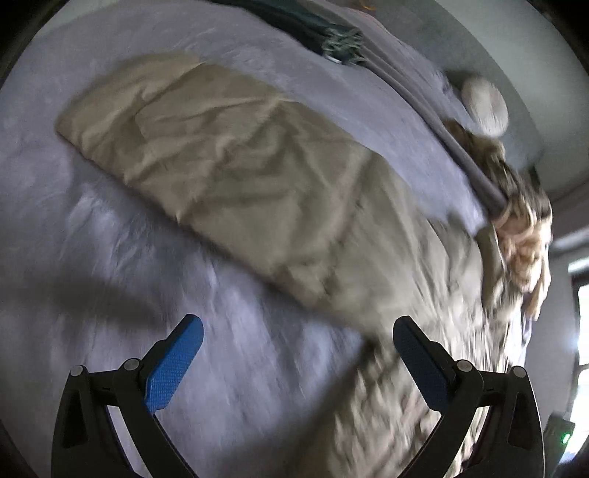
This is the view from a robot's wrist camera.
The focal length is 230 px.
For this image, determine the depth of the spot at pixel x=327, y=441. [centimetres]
10.9

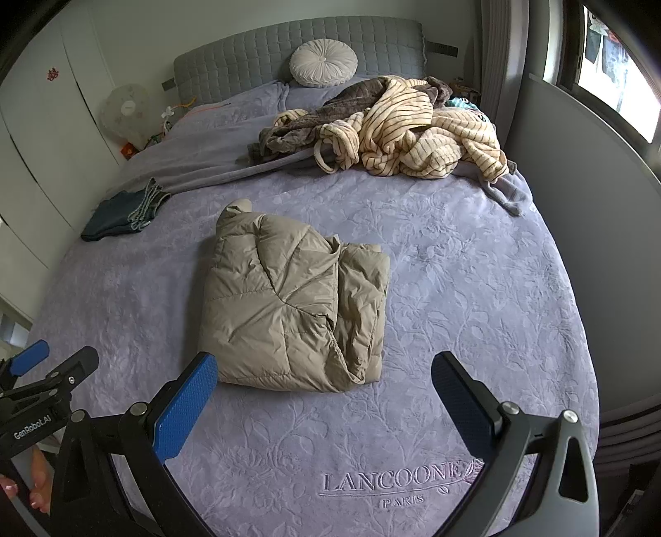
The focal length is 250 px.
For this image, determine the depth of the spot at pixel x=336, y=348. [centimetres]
31.9

